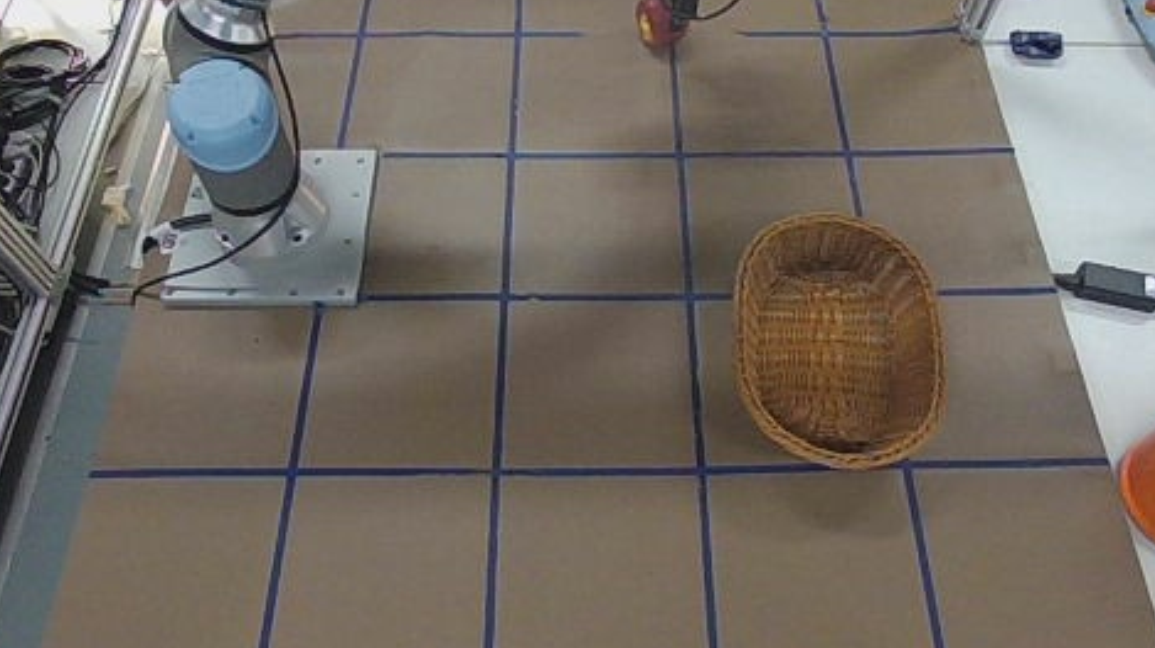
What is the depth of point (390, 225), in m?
1.24
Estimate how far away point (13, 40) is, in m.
2.33
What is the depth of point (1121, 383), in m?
1.20
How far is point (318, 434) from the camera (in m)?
1.09
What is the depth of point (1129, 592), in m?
0.99
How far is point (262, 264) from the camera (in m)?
1.18
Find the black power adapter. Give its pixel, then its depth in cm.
(1089, 279), 126.4 cm
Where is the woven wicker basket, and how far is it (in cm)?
(841, 341), 112.4 cm
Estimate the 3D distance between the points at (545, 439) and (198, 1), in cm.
65.4
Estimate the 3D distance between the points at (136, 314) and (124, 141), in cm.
140.5
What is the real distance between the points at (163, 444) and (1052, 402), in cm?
106.8
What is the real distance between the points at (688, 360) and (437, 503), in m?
0.35
